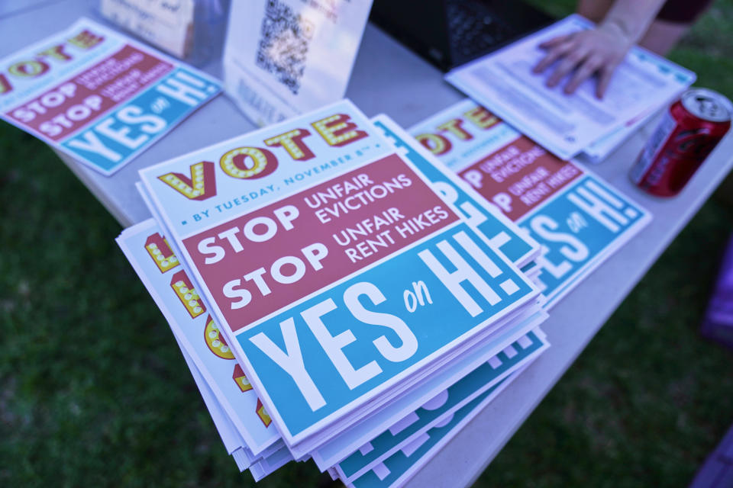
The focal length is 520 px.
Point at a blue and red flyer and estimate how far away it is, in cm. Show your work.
Location: (330, 265)
Edge pixels: (168, 162), (464, 351)
Size in the image = sqrt((464 - 168)^2 + (351 - 162)^2) = 351 px
Physical size ≈ 23.0 cm
Distance = focal length * physical size / size in the image = 520 * 23.0 / 351 = 34.1 cm
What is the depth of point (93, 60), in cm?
48.2
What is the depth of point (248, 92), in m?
0.465
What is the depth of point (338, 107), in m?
0.423
